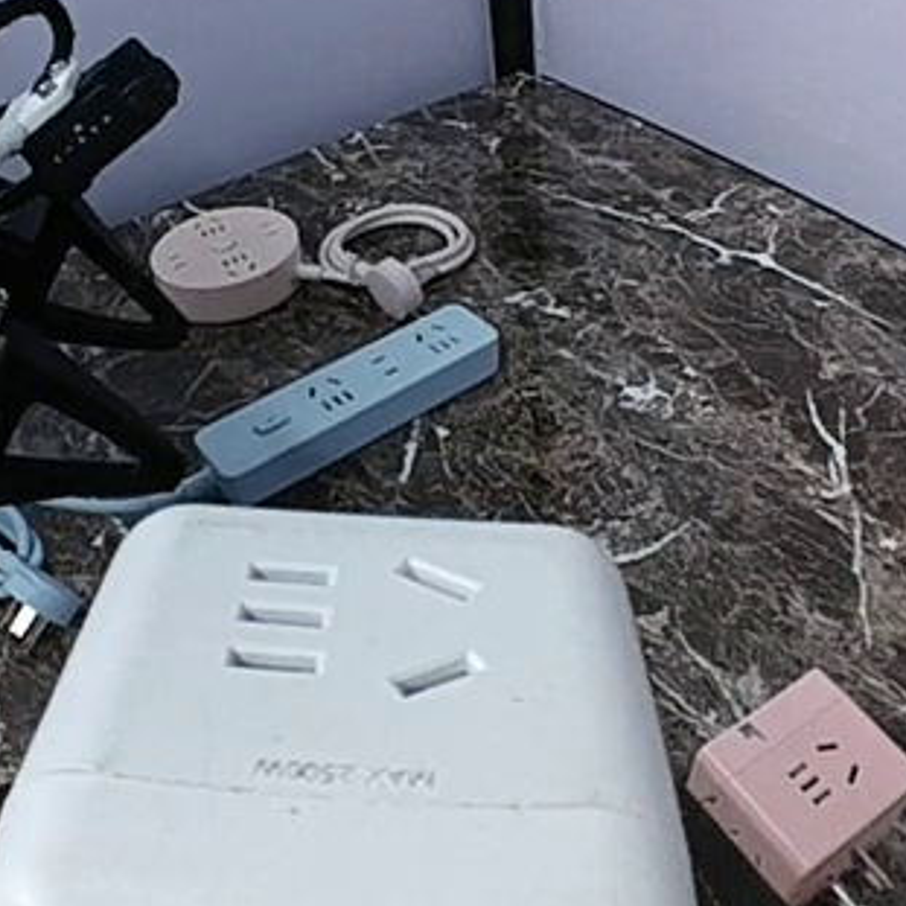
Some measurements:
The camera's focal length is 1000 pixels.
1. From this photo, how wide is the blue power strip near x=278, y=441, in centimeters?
5 cm
